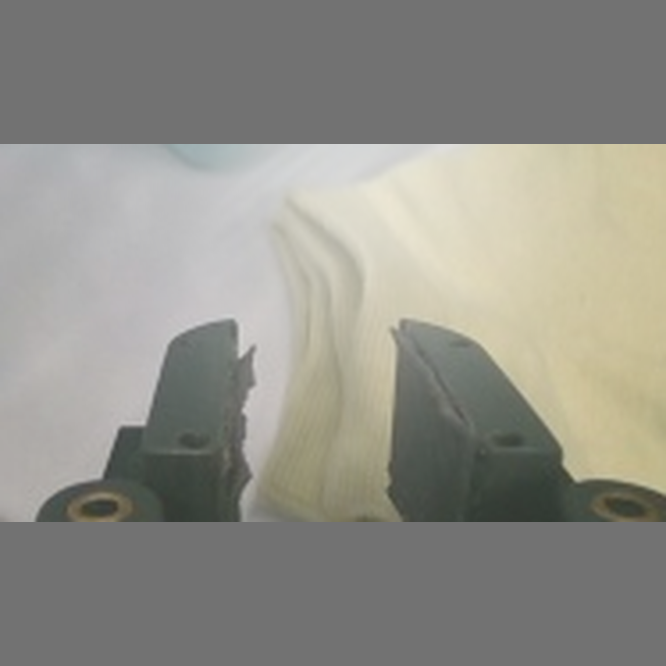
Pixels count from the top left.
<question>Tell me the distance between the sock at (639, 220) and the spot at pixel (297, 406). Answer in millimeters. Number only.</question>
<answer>93</answer>
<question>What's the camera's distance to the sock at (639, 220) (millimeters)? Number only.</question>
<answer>180</answer>
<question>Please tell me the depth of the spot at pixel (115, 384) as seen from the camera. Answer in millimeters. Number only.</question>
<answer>140</answer>
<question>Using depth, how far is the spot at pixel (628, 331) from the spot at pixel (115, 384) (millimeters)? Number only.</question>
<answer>102</answer>
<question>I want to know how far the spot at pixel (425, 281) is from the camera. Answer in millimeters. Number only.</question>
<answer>152</answer>
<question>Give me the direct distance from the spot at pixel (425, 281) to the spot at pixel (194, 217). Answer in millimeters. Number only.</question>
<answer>50</answer>
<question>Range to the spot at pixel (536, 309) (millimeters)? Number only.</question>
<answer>159</answer>
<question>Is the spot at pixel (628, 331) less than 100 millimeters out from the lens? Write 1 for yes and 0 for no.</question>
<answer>0</answer>
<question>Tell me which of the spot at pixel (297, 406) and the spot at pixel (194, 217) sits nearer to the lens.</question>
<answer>spot at pixel (297, 406)</answer>
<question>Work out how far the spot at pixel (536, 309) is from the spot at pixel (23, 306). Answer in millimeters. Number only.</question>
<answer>101</answer>
